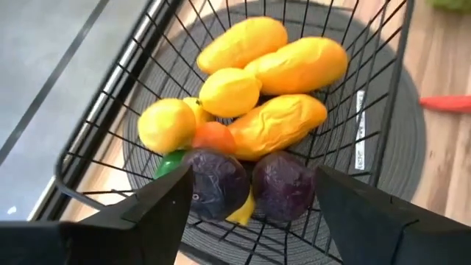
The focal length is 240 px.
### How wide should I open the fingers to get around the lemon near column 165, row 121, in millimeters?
58 mm

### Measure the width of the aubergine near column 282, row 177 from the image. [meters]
0.060 m

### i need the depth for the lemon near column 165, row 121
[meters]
0.215 m

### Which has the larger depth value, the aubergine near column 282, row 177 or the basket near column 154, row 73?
the basket

